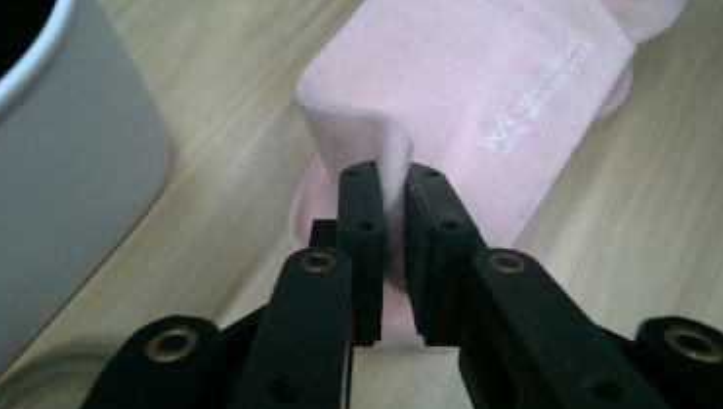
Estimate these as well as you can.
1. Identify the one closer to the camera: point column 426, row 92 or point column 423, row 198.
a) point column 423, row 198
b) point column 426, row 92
a
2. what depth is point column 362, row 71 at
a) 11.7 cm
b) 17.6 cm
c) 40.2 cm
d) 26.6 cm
a
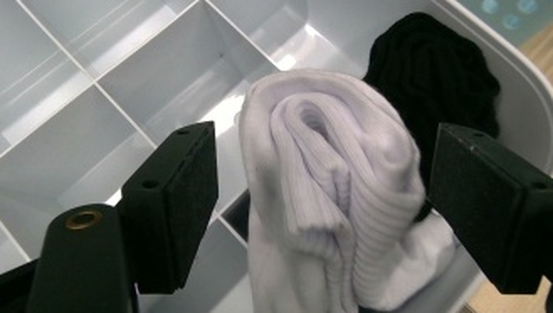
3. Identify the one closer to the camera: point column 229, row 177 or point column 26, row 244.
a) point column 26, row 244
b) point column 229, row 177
a
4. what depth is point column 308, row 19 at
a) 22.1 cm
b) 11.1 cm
a
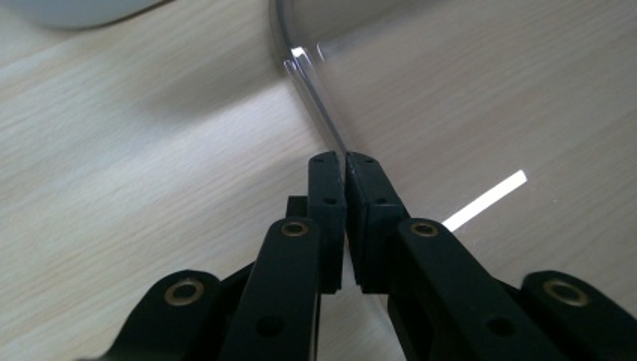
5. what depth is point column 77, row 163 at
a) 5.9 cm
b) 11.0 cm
b
